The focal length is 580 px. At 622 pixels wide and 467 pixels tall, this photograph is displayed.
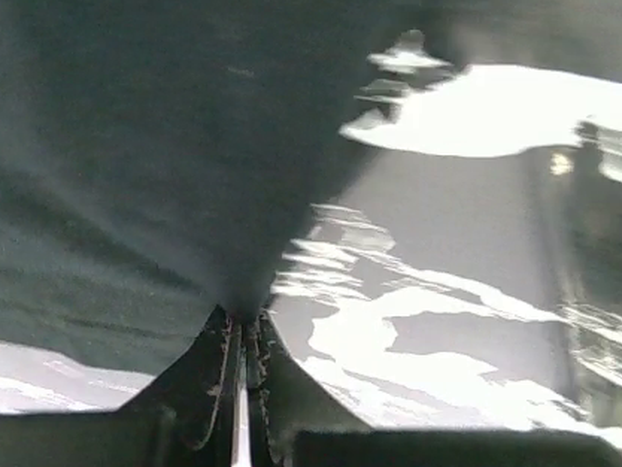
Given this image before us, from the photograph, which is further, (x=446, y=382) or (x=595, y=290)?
(x=446, y=382)

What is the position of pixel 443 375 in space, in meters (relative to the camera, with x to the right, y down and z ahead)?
(0.038, 0.041, 0.173)

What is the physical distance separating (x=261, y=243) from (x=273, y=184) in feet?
0.066

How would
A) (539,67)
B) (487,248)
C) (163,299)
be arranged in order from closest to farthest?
(539,67) < (487,248) < (163,299)

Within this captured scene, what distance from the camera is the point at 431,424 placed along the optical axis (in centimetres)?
20.3

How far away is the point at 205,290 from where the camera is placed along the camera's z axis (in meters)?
0.152

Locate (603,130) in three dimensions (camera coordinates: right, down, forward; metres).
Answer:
(0.047, -0.017, 0.098)

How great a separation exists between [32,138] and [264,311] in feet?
0.213

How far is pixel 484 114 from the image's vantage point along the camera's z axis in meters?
0.097

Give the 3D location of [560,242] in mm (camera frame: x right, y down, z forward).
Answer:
(49, 2, 121)

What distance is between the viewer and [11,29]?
0.314 feet

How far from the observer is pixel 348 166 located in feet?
0.364

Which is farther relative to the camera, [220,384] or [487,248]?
[487,248]

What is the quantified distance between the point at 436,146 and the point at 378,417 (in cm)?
12.7

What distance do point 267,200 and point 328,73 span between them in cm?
3.4

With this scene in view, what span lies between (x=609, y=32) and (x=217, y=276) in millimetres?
97

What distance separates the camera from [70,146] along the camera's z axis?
116 mm

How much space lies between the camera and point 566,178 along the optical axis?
0.351 ft

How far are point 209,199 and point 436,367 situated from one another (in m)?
0.087

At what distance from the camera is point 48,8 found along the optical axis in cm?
9.2

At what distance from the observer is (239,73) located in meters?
0.098

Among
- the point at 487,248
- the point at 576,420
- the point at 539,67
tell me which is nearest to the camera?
the point at 539,67

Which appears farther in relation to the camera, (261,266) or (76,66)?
(261,266)
